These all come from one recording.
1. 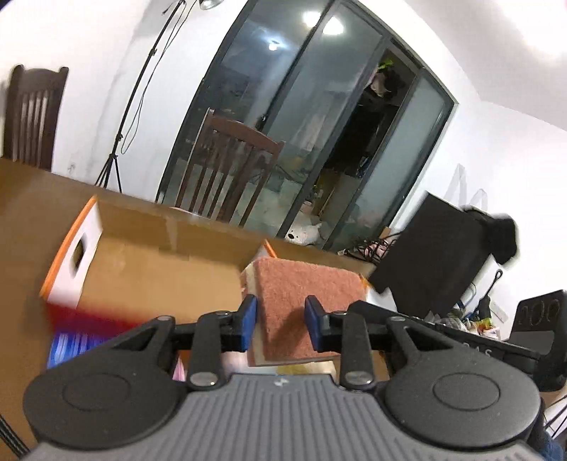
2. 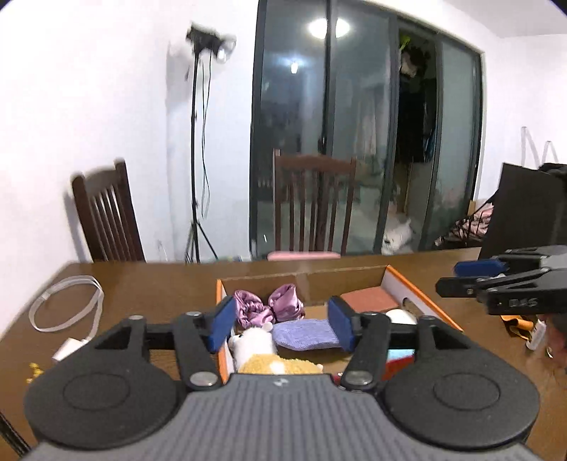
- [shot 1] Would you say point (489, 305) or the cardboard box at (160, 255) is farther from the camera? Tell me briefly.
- It would be point (489, 305).
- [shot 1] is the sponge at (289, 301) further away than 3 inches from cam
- Yes.
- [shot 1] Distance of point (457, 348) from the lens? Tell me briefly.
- I'd say 2.5 inches.
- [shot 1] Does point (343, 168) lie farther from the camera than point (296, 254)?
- Yes.
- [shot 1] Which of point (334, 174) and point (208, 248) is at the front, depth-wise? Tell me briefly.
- Point (208, 248) is the nearer one.
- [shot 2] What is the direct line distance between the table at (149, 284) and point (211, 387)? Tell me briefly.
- I get 21.6 inches.
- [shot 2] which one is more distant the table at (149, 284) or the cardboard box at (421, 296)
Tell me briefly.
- The table sits farther back.
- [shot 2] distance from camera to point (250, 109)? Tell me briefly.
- The camera is 66.8 inches from point (250, 109).
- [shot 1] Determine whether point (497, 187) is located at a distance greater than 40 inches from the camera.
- Yes.
